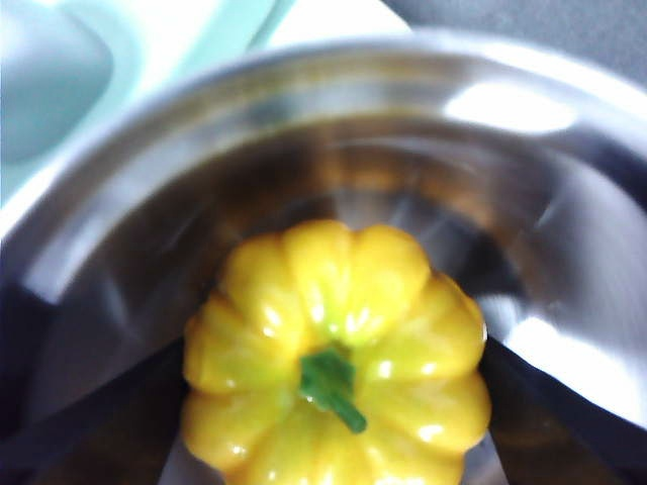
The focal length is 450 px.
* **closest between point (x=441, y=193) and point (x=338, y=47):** point (x=338, y=47)
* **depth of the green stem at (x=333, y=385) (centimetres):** 9
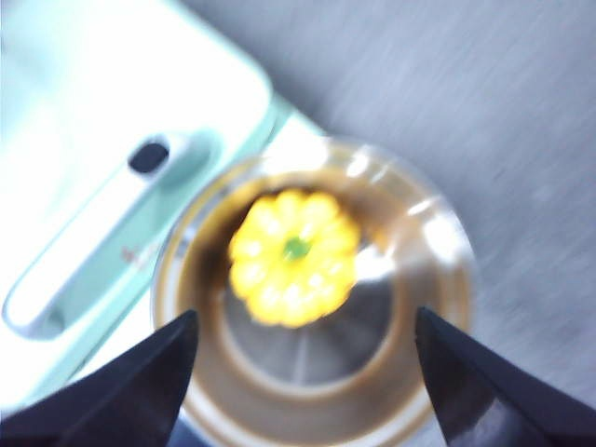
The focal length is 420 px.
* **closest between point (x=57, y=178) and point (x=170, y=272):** point (x=170, y=272)
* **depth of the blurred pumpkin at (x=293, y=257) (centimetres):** 23
